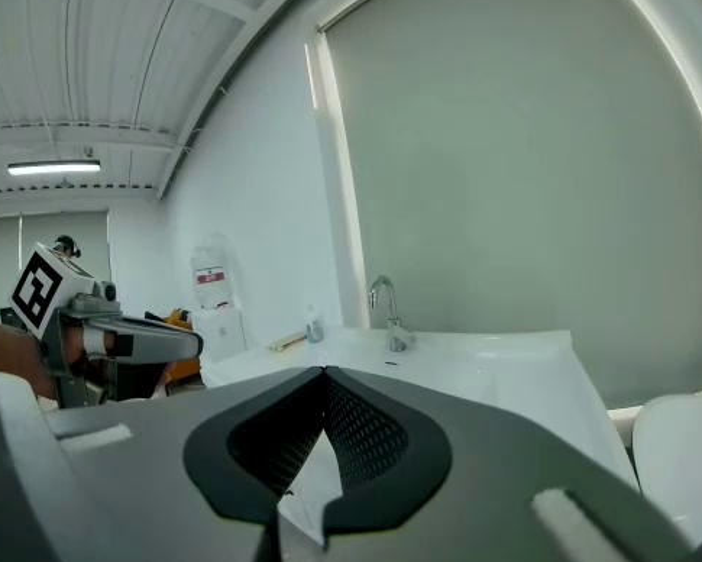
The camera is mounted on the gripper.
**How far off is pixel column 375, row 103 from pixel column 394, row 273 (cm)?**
75.5

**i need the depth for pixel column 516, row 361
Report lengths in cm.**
50.8

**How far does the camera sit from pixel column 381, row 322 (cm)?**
96.7

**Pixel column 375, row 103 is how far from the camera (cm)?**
79.1

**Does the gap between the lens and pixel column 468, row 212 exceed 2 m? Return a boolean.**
False

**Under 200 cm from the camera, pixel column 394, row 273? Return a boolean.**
True

